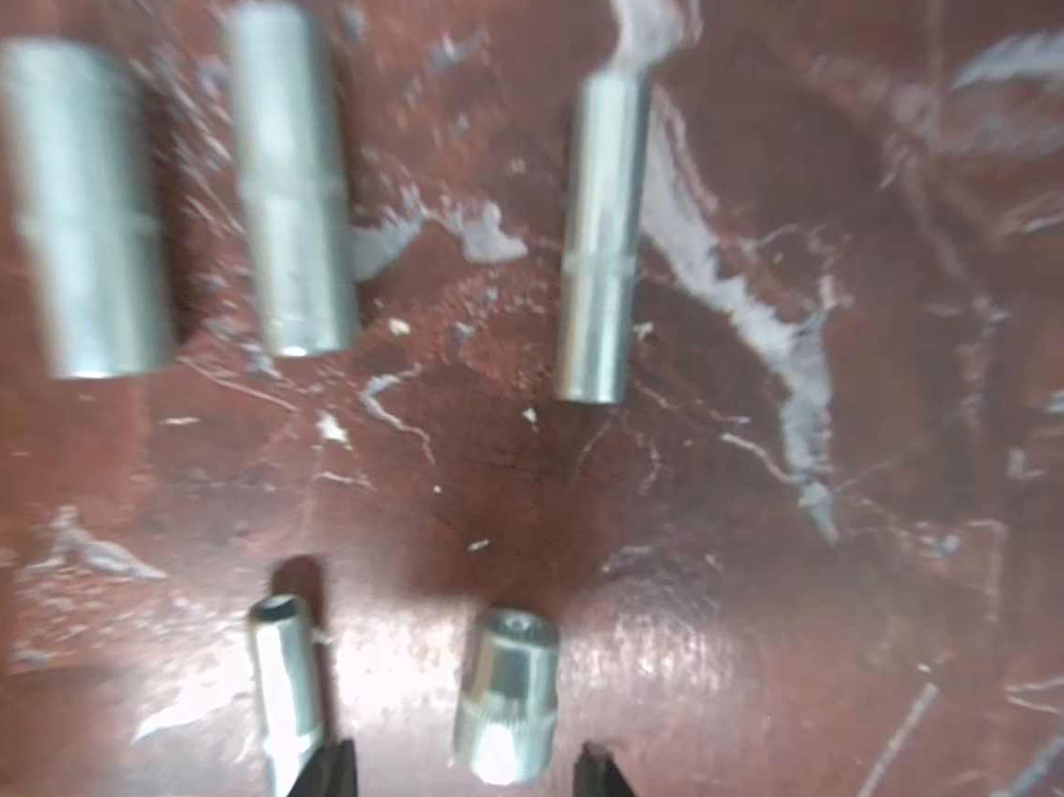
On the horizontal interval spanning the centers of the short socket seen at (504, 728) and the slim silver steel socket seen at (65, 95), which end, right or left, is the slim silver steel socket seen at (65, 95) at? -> left
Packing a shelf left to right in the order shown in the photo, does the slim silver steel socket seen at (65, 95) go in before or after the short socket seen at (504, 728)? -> before
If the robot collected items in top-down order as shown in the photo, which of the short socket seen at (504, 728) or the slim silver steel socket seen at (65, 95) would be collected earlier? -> the slim silver steel socket
